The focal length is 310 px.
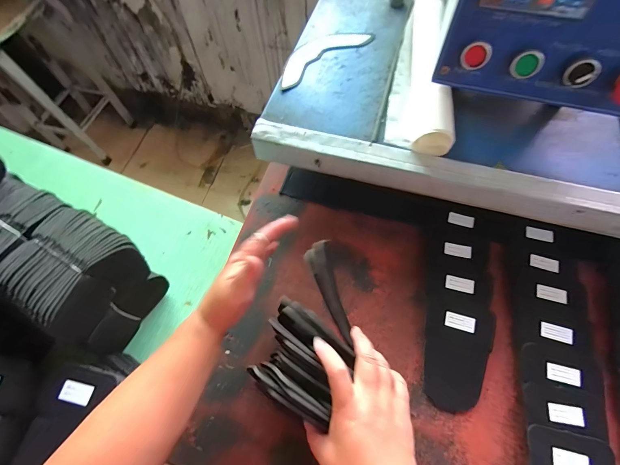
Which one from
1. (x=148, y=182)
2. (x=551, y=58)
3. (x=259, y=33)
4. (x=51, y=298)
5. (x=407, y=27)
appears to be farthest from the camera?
(x=148, y=182)

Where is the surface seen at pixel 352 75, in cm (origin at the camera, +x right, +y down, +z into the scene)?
(7.1, -26.1, 51.5)

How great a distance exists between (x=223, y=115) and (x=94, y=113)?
608 millimetres

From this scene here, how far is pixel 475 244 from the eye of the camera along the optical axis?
499 mm

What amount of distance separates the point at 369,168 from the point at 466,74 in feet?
0.537

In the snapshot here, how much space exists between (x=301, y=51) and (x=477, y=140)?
13.06 inches

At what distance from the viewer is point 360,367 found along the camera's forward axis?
1.054ft

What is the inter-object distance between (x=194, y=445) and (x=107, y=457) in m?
0.127

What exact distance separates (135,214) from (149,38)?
3.526 feet

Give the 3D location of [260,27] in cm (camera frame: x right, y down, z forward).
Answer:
(-18.8, -77.7, 117.1)

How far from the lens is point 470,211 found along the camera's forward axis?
52.3 centimetres

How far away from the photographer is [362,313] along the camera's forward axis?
1.547ft

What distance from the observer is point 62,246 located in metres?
0.423

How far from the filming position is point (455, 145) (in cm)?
43.2

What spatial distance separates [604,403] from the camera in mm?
393

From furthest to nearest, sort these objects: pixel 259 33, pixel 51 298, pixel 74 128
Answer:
pixel 74 128 → pixel 259 33 → pixel 51 298

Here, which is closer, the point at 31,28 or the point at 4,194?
the point at 4,194

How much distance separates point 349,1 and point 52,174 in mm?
750

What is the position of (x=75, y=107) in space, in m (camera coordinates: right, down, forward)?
(-1.227, -0.653, 1.614)

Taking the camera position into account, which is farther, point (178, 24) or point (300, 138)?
point (178, 24)

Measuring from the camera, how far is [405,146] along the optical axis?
0.436 meters

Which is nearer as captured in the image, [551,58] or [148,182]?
[551,58]

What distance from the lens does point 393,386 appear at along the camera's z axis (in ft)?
1.084
